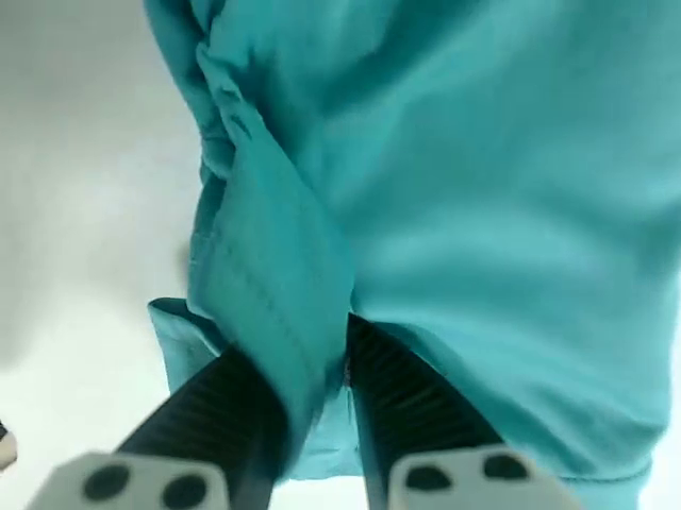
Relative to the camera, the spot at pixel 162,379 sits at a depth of 6.9 inches.
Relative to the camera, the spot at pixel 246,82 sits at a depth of 4.8 inches.
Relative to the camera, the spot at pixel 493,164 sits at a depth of 5.1 inches.
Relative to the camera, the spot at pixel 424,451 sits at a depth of 3.2 inches.
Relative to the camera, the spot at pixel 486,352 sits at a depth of 6.0 inches.
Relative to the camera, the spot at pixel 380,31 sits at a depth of 4.7 inches.
